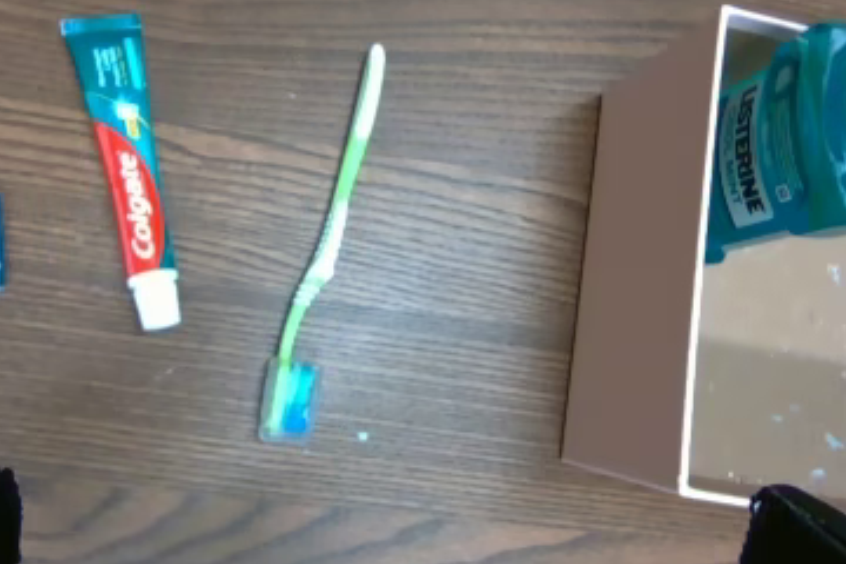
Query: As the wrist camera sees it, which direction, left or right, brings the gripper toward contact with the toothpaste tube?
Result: left
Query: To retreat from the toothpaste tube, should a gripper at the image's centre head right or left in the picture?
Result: right
